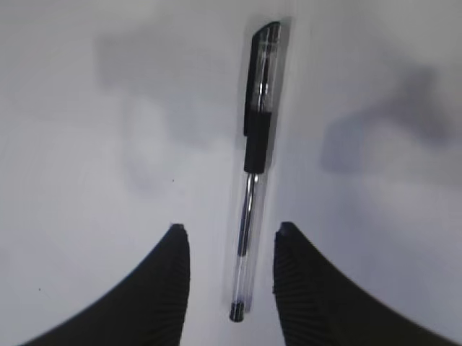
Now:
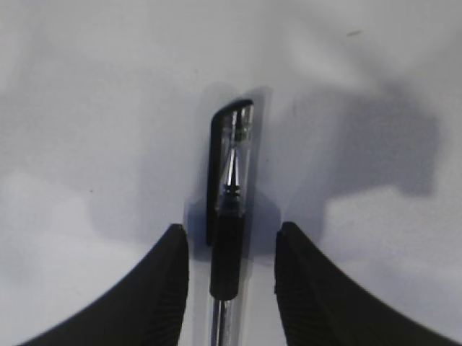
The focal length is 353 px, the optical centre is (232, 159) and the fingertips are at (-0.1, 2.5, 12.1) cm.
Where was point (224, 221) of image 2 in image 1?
[256, 113]
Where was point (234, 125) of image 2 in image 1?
[267, 39]
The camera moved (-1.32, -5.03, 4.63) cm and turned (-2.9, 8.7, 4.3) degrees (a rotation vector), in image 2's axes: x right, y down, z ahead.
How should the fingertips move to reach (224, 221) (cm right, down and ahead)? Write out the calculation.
In image 1: (256, 113)
Lens distortion: small
Corrected for the turn = (256, 113) rotated by (2.9, -8.7, -4.3) degrees = (198, 95)
Disparity in y = 95 − 221 = -126 px
Pixels from centre = 95 − 159 = -64 px
Depth = (focal length × move down − pixels from centre × move ahead) / disparity = (353 × (-5.03) − (-64) × 4.63) / (-126) = (-1775.59 − (-296.32)) / (-126) = -1479.27 / (-126) = 11.7 cm
Right of the camera = (x − centre x) × depth / focal length = (224 − 232) × 11.7 / 353 = -0.3 cm
Down from the camera = (y − centre y) × depth / focal length = (221 − 159) × 11.7 / 353 = 2.1 cm
From the fingertips = (right, down, depth) − fingertips = (-0.3, 2.1, 11.7) − (-0.1, 2.5, 12.1) = (-0.2, -0.4, -0.4) cm
Is that point where the fingertips would close? yes
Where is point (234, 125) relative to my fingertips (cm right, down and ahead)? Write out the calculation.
In image 1: (267, 39)
Lens distortion: small
Corrected for the turn = (267, 39) rotated by (2.9, -8.7, -4.3) degrees = (204, 19)
Disparity in y = 19 − 125 = -106 px
Pixels from centre = 19 − 159 = -140 px
Depth = (focal length × move down − pixels from centre × move ahead) / disparity = (353 × (-5.03) − (-140) × 4.63) / (-106) = (-1775.59 − (-648.2)) / (-106) = -1127.39 / (-106) = 10.6 cm
Right of the camera = (x − centre x) × depth / focal length = (234 − 232) × 10.6 / 353 = 0.1 cm
Down from the camera = (y − centre y) × depth / focal length = (125 − 159) × 10.6 / 353 = -1.0 cm
From the fingertips = (right, down, depth) − fingertips = (0.1, -1.0, 10.6) − (-0.1, 2.5, 12.1) = (0.2, -3.5, -1.5) cm
Is that point where the fingertips would close? no
